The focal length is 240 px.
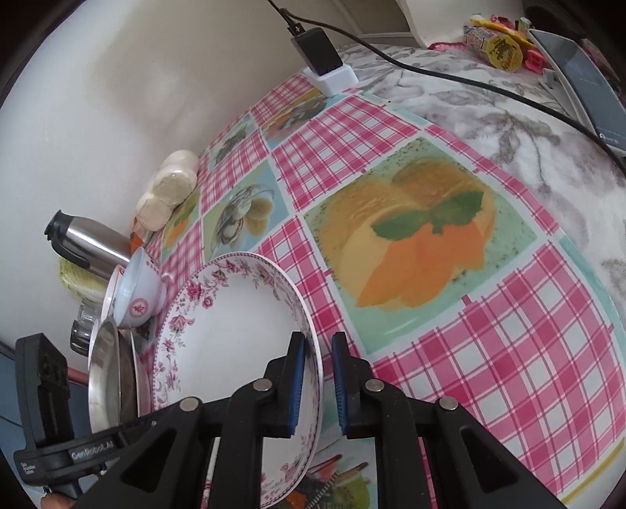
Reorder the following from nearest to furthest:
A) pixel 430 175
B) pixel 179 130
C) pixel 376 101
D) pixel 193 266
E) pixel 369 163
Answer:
pixel 430 175
pixel 369 163
pixel 376 101
pixel 193 266
pixel 179 130

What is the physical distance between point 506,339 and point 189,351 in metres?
0.23

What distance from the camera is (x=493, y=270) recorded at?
0.10m

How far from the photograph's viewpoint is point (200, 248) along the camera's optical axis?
0.860 feet

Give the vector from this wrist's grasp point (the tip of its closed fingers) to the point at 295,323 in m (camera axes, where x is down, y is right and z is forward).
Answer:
(-0.008, -0.015, 0.015)

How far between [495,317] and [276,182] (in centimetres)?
21.7

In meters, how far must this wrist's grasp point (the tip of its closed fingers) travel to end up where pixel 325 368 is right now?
0.02

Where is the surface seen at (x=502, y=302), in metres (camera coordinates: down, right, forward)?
(0.013, 0.088, 0.089)

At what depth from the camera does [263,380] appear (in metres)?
0.08

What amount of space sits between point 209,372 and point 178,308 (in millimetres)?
67

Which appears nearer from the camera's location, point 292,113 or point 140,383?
point 140,383

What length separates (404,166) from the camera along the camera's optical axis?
0.15 metres

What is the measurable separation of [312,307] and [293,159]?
0.16 m

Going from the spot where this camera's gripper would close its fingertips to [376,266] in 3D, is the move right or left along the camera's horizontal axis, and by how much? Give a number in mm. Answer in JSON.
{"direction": "right", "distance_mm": 33}

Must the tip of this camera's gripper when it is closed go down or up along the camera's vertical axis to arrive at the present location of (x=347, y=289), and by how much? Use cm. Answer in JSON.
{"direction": "up", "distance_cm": 2.8}

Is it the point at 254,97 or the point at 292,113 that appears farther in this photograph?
the point at 254,97

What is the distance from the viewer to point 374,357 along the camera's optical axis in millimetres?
116

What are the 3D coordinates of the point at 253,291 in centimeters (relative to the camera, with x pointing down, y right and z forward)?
(1.1, -4.6, 17.1)

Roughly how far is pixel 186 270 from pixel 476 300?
29.1 centimetres

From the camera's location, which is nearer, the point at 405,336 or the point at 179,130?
the point at 405,336

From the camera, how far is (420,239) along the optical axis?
0.412 feet

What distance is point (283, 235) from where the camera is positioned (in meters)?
0.19

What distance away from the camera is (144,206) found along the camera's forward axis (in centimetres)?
34.5

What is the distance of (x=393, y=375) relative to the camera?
0.350 feet

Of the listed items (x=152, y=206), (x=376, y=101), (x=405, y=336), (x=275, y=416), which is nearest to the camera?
(x=275, y=416)

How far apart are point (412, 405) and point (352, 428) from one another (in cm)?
2.3

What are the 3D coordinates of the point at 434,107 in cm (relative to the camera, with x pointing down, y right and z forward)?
(-14.8, 10.3, 15.4)
